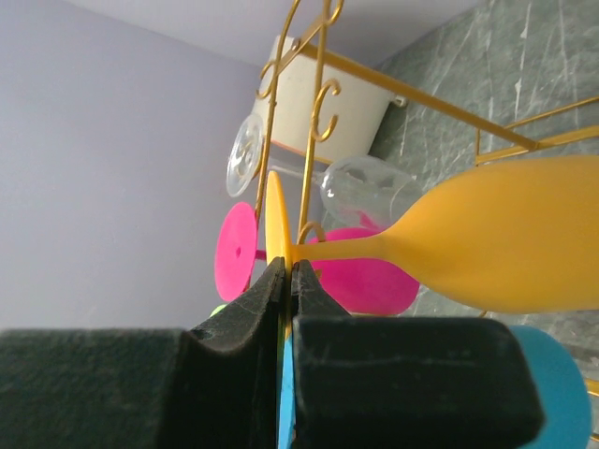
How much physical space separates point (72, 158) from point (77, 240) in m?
0.17

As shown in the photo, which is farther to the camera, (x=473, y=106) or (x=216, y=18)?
(x=216, y=18)

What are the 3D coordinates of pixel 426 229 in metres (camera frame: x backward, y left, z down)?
(-0.167, -0.054, 0.004)

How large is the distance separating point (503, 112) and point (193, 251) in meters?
0.65

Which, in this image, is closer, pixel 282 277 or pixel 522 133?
pixel 282 277

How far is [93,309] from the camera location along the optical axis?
74.1 cm

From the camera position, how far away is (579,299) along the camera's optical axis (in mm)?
159

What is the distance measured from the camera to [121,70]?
2.502 feet

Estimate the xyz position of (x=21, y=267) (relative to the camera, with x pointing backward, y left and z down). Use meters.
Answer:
(-0.691, 0.543, 0.086)

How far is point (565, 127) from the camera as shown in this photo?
41.1 cm

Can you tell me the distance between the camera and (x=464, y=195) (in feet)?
0.55

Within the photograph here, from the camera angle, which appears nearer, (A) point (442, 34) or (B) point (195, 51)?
(A) point (442, 34)

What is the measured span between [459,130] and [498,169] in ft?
1.39

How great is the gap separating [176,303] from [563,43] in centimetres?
80.3

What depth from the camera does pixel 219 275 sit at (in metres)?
0.31

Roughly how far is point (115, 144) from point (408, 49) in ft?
2.04

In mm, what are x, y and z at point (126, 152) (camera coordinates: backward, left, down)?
(-768, 377, -145)

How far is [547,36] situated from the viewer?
1.486ft

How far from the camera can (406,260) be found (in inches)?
6.74

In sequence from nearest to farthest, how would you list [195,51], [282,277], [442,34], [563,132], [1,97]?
[282,277] → [563,132] → [442,34] → [1,97] → [195,51]

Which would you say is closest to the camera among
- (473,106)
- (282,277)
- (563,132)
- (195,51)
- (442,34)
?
(282,277)

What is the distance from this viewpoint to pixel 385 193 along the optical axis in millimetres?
346
